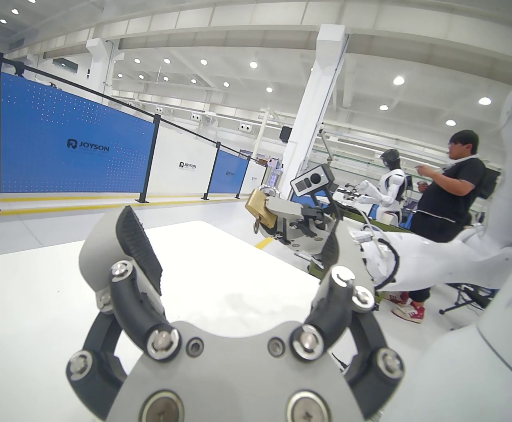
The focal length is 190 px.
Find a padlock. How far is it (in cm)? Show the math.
Pixel: (260, 208)
Edges: (250, 196), (275, 221)
Apparent size = √((275 - 250)² + (221 - 196)²) = 35 px
Physical size ≈ 4.7 cm
Depth = focal length × physical size / apparent size = 190 × 4.7 / 35 = 25.5 cm
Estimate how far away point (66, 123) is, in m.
1.584
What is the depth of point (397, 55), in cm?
503.9
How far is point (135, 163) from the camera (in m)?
2.328
